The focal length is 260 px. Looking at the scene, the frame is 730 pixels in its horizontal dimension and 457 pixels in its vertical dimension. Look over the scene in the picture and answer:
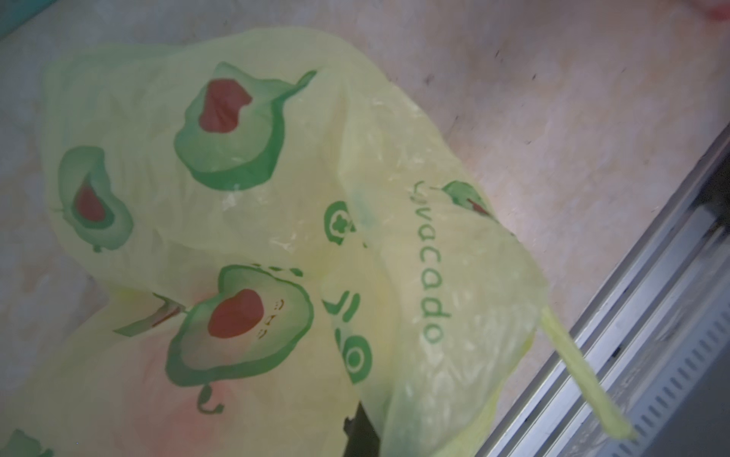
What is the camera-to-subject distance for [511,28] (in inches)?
8.44

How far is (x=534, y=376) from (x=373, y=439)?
9.48 inches

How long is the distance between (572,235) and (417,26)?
216 millimetres

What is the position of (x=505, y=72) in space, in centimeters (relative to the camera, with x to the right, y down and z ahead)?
(11.3, -13.3, 21.7)

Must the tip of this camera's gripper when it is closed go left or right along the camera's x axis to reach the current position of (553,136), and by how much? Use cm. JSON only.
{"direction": "right", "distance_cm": 15.9}

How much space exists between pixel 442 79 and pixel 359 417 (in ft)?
0.755

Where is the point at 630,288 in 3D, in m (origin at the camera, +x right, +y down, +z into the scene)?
(0.245, 0.042, 0.241)

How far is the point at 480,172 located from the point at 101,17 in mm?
313

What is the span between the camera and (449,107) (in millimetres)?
214

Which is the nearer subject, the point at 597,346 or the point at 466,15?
the point at 466,15

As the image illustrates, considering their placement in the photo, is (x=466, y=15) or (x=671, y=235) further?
(x=671, y=235)

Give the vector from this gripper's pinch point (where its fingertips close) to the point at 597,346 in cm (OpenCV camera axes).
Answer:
(21.3, 4.3, 14.6)

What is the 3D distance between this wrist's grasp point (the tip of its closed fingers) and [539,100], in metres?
0.252

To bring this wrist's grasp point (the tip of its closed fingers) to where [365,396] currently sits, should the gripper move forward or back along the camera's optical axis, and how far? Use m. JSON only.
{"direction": "back", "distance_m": 0.024}

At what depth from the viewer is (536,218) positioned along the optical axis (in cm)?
22.8

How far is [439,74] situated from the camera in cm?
21.2

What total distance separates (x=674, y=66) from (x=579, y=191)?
0.137 meters

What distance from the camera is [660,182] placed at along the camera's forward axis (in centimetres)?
23.7

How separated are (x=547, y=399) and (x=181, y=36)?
16.72 inches

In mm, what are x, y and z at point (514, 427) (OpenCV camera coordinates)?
(133, 163, 238)

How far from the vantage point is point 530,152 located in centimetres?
22.4

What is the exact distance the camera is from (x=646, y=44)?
226 mm

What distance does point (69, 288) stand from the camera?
0.197m

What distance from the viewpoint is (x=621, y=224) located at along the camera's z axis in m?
0.236
